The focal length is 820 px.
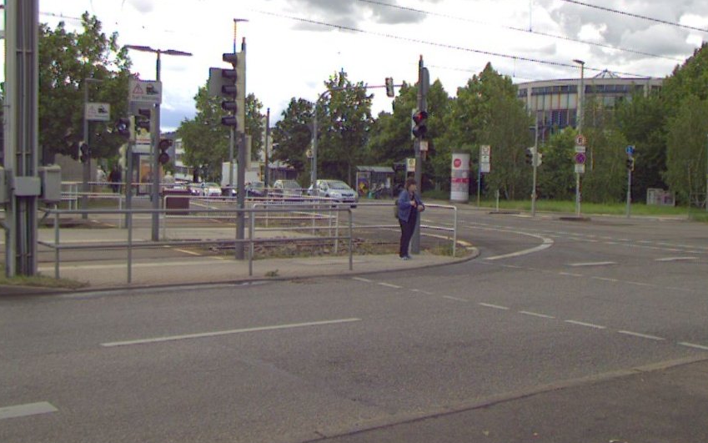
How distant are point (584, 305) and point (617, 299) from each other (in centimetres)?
95

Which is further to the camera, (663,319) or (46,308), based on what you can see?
(663,319)

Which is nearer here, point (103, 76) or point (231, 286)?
point (231, 286)

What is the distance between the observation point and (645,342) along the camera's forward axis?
312 inches

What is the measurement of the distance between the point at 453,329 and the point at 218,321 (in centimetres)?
234

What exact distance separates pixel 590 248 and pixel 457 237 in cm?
341

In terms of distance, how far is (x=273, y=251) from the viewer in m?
15.6

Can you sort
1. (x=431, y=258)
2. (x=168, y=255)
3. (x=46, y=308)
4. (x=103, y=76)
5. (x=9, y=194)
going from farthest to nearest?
1. (x=103, y=76)
2. (x=431, y=258)
3. (x=168, y=255)
4. (x=9, y=194)
5. (x=46, y=308)

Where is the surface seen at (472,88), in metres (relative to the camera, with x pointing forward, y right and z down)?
(74.56, 10.48, -11.59)

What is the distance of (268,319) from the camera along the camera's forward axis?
845 centimetres

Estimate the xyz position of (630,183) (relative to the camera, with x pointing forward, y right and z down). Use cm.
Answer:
(6818, 2204, -301)

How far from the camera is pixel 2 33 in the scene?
34.9 ft

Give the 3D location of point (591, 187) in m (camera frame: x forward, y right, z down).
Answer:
(57.29, 15.95, -2.29)

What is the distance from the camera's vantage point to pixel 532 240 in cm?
2077

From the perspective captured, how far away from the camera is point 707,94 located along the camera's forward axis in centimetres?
6576

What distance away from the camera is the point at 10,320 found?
26.0 ft

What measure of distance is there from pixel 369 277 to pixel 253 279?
1.77 metres

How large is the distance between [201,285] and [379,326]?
318 centimetres

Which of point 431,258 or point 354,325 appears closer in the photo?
point 354,325

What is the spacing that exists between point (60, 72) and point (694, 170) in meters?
42.6

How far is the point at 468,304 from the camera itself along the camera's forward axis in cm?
989

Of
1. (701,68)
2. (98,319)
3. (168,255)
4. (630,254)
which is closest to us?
(98,319)

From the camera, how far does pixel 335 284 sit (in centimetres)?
1121
